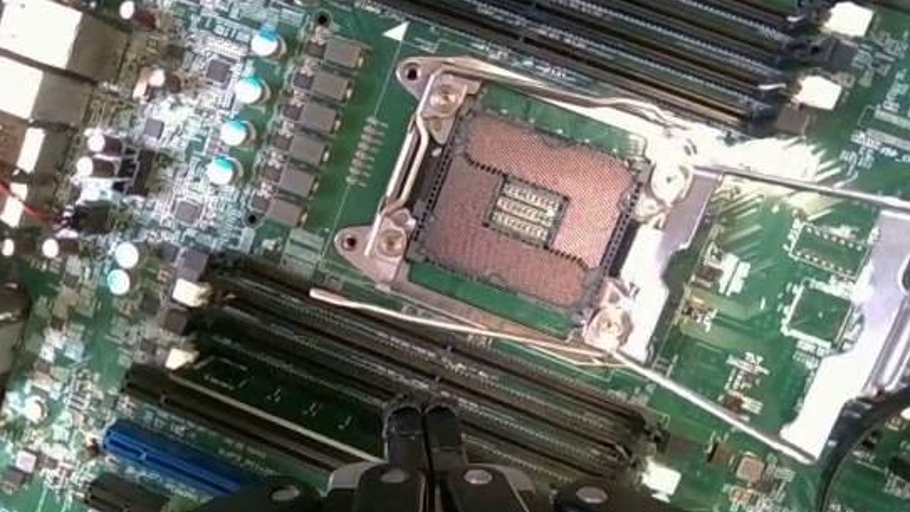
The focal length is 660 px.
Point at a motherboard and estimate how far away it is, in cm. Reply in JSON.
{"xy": [472, 140], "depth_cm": 20.0}
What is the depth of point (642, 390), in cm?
20.1
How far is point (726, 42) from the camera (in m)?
0.19
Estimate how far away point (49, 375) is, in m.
0.22
